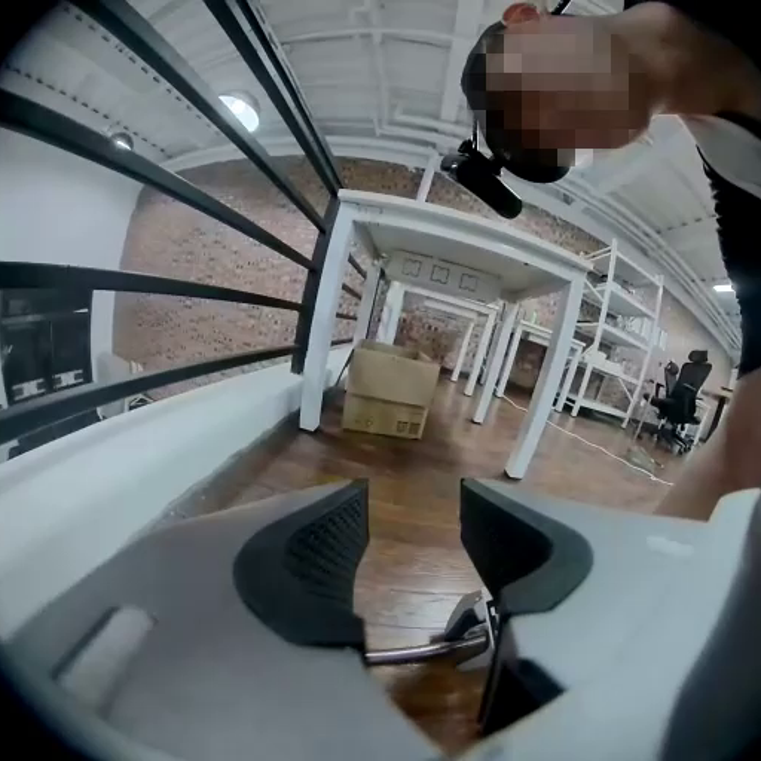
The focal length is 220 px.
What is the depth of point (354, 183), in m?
2.054
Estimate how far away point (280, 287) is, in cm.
228.0
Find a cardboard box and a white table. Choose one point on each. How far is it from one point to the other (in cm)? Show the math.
Cardboard box: at (387, 388), depth: about 72.9 cm
White table: at (455, 266), depth: about 88.8 cm
Gap across the image: about 57.3 cm
Depth gap = 88.8 - 72.9 = 15.9 cm
Straight-line distance = sqrt(gap across the image^2 + depth gap^2) = sqrt(57.3^2 + 15.9^2) = 59.5 cm
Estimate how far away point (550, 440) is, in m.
1.128
